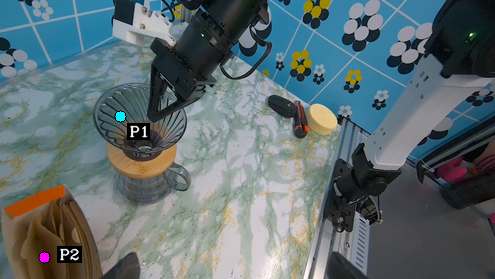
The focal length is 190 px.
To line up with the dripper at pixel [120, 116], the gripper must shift left.
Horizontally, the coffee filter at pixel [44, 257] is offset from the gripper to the left.
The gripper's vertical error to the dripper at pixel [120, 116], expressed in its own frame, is 6 mm up.
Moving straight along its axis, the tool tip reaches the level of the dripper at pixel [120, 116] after 206 mm.
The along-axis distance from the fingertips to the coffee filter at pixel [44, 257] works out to 88 mm.
